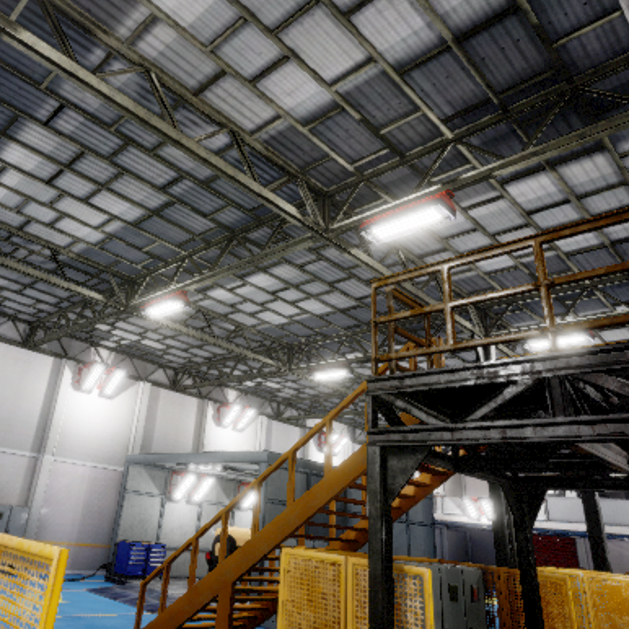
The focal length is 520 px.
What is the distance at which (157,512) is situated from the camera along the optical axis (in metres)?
21.2

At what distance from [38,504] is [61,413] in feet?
11.4

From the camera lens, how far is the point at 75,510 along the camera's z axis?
66.8 ft

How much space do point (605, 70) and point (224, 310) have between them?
1286cm

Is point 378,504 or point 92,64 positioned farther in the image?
point 92,64

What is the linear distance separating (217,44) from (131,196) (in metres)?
5.07

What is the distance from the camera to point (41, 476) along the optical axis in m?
19.3

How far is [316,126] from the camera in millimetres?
9478

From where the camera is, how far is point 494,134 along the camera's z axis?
9756 mm

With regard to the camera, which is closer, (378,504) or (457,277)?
(378,504)

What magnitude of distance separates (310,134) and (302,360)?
14601 mm

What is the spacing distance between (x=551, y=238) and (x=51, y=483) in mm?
20420

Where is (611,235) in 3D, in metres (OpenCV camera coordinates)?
(6.56, -1.85, 12.97)

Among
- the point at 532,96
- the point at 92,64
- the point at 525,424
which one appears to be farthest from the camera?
the point at 532,96

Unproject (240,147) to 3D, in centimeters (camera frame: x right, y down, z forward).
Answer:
(-142, -312, 940)

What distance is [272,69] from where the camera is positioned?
8.13m

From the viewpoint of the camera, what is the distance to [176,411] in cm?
2526

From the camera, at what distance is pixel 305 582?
649 cm

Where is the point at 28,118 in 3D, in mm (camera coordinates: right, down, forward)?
(-5497, -3770, 9031)

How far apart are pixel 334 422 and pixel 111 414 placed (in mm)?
16480

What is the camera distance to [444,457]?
7.53 m

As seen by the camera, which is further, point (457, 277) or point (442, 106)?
point (457, 277)

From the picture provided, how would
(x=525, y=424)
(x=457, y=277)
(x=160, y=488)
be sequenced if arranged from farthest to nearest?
(x=160, y=488) > (x=457, y=277) > (x=525, y=424)
